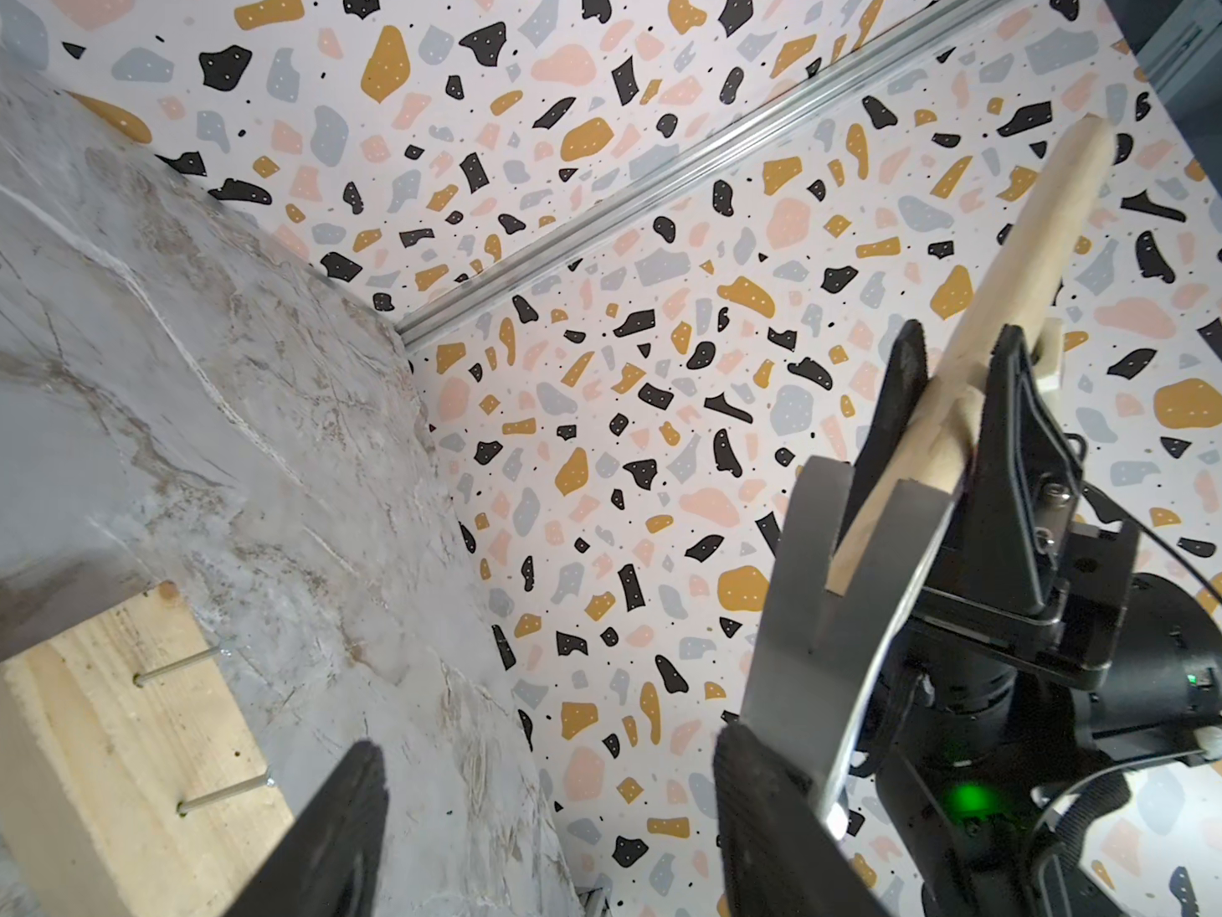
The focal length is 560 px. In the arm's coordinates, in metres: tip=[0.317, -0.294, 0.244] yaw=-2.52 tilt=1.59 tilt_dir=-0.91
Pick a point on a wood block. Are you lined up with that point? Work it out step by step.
Wood block: pixel (84, 752)
Spot straight below the gripper: below the picture
Error right in the picture ≈ 0.003 m
Error up in the picture ≈ 0.078 m
Picture right, in the arm's axes = (cos(yaw), sin(yaw)) = (cos(-2.52), sin(-2.52)) = (-0.813, -0.582)
Picture up, in the arm's axes = (-sin(yaw), cos(yaw)) = (0.582, -0.813)
Move = error right * picture right + error up * picture up = 0.003 * (-0.813, -0.582) + 0.078 * (0.582, -0.813) = (0.043, -0.065) m
Target = tip + move = (0.317, -0.294) + (0.043, -0.065) = (0.360, -0.359) m
Distance to move = sqrt(0.043^2 + (-0.065)^2) = 0.078 m
Lined up (within 0.02 m)? 0.078 >= 0.02, so no
